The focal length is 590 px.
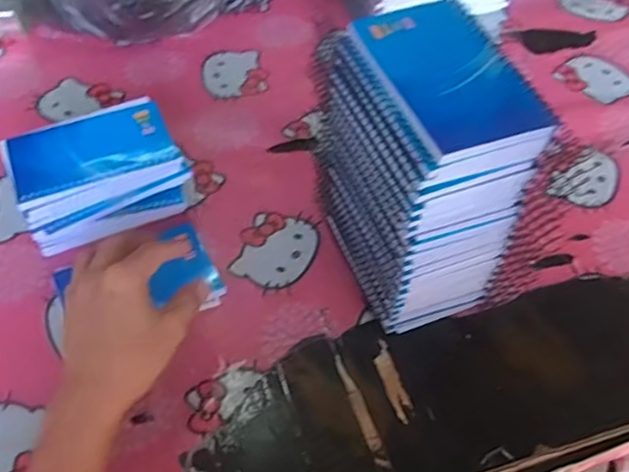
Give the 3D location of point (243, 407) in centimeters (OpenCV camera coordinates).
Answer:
(-5.7, 13.6, 44.8)

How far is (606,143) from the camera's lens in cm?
64.6

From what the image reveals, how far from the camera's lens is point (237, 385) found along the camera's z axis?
45.9 cm

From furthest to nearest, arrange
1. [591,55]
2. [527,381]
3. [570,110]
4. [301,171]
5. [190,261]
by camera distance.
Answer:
[591,55]
[570,110]
[301,171]
[190,261]
[527,381]

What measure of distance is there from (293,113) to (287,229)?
0.15 meters

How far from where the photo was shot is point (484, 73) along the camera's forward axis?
1.245 ft

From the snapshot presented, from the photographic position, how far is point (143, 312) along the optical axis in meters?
0.38

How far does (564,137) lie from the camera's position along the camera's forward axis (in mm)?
363

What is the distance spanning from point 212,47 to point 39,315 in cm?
38.3

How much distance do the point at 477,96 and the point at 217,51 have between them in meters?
0.42

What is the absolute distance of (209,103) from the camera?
2.164 ft

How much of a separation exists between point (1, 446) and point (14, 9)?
53.6 cm

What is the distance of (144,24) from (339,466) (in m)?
0.51

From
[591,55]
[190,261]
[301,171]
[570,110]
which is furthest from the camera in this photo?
[591,55]

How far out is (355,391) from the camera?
46.2 cm

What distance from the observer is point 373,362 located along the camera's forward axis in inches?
18.84

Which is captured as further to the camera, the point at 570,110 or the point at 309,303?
the point at 570,110

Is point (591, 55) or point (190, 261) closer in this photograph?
point (190, 261)

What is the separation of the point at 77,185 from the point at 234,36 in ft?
1.09

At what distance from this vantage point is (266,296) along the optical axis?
513 mm

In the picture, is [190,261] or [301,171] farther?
[301,171]

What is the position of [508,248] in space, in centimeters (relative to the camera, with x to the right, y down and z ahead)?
(14.4, 1.1, 45.1)

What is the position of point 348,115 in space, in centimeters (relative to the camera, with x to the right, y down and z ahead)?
(2.5, -8.9, 46.0)
